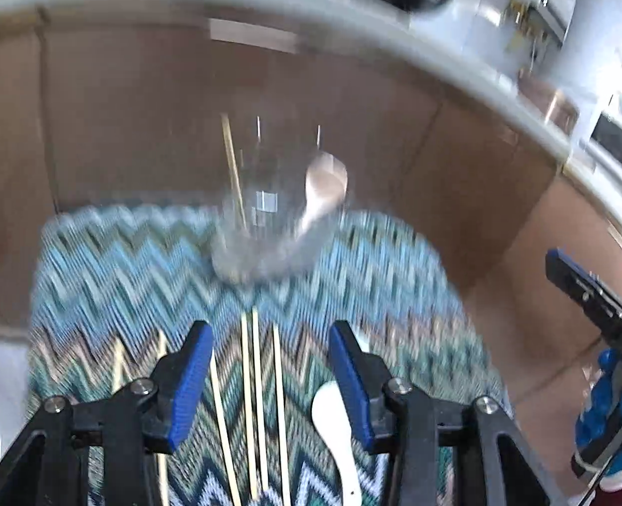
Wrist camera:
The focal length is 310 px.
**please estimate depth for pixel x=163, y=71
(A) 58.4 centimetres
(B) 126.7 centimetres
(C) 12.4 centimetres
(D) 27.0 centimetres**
D

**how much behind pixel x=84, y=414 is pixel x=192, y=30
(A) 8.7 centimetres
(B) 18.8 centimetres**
B

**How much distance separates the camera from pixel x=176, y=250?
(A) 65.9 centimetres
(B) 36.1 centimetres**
B

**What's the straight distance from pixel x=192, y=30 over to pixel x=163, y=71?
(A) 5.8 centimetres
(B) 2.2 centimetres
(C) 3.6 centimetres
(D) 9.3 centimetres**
A

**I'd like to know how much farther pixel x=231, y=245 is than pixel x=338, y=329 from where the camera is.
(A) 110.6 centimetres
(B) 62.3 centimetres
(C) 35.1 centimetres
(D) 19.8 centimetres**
D

